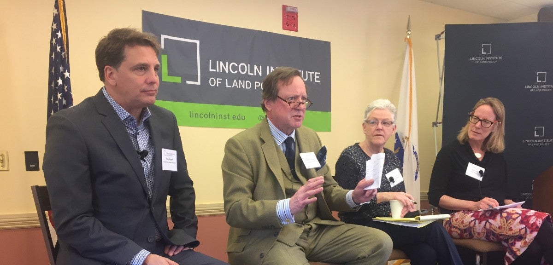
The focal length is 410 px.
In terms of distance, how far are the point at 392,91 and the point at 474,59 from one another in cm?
93

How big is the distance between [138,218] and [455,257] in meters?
1.83

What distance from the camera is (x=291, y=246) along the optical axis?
2.12 metres

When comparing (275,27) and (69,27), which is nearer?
(69,27)

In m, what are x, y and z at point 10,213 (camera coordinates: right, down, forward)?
(-1.79, 0.55, 2.79)

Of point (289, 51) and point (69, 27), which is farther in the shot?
point (289, 51)

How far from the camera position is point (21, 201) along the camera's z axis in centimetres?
283

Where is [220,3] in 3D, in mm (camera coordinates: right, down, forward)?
(-505, -1152, 3703)

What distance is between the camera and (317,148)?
2.51 m

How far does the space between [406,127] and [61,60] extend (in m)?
3.39

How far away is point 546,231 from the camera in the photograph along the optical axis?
2848 mm

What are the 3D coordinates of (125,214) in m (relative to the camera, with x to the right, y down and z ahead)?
(-0.65, 0.35, 1.77)

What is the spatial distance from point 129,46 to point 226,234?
226 centimetres

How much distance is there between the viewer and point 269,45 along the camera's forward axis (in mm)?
3961

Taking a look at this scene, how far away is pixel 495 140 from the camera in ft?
10.8

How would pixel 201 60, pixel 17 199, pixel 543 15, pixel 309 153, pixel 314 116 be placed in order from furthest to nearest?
pixel 543 15 → pixel 314 116 → pixel 201 60 → pixel 17 199 → pixel 309 153

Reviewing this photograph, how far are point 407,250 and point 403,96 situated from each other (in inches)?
94.7

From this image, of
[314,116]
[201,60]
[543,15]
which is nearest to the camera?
[201,60]

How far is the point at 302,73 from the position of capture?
4.14 meters

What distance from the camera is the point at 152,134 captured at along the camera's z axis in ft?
6.40

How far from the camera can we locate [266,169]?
2.17m

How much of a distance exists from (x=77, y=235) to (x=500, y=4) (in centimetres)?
526
